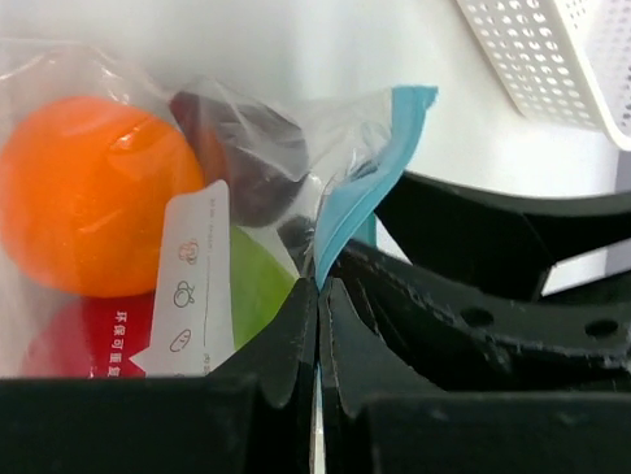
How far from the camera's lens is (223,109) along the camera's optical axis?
0.802ft

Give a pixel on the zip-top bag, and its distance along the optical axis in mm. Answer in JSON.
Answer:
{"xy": [197, 240], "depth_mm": 178}

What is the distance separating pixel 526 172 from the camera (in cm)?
45.1

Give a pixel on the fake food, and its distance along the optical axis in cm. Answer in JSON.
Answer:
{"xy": [81, 192], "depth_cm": 18.2}

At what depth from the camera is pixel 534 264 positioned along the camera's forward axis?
20.8 cm

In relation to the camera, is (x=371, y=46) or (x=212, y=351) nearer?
(x=212, y=351)

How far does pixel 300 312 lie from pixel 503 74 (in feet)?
1.118

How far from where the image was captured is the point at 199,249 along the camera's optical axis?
177 mm

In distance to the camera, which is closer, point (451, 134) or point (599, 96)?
point (599, 96)

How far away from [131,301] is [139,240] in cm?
2.4

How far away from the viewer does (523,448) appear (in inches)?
1.25

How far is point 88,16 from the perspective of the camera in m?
0.213

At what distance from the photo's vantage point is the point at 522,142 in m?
0.440

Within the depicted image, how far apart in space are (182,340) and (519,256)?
0.138 metres

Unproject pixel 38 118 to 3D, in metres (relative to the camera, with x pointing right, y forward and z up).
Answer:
(-0.103, 0.186, 0.044)

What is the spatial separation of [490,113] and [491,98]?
12 mm

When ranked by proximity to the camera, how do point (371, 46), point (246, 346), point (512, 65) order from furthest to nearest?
point (512, 65), point (371, 46), point (246, 346)

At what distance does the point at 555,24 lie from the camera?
30.3cm

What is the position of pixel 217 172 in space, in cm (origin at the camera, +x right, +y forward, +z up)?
(-4.2, 21.9, 2.8)
